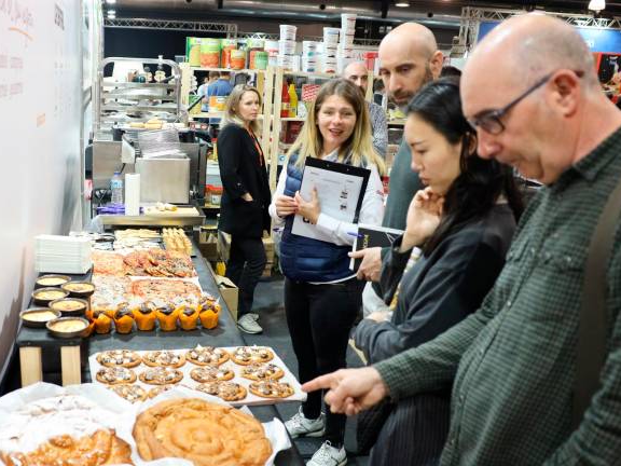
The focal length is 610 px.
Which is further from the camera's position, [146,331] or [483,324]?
[146,331]

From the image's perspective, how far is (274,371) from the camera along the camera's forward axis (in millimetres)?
2346

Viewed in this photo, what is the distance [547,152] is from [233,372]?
4.95 feet

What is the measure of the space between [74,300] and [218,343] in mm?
613

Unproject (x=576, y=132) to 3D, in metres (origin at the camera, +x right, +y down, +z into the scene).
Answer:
(0.49, -0.19, 1.15)

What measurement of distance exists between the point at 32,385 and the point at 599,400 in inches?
64.0

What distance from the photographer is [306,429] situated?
3576mm

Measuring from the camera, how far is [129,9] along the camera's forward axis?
1315 centimetres

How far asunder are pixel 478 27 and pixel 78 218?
802 centimetres

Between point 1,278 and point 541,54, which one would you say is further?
point 1,278

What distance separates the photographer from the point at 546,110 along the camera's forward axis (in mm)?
1132

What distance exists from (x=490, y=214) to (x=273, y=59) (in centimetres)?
559

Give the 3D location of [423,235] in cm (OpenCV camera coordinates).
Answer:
(34, 1, 188)

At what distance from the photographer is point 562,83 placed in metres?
1.11

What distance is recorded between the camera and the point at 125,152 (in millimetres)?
4794

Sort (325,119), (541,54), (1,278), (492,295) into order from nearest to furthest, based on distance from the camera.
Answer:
1. (541,54)
2. (492,295)
3. (1,278)
4. (325,119)

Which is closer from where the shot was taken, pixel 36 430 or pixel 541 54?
pixel 541 54

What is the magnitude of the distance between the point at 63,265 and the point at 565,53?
2.34m

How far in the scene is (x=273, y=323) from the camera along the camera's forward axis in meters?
5.56

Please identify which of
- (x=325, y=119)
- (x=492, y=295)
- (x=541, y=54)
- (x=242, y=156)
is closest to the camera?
(x=541, y=54)

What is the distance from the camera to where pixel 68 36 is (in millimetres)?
4395

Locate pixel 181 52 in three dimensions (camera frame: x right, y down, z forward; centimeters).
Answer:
(-385, -539, 1807)

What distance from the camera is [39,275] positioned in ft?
9.25
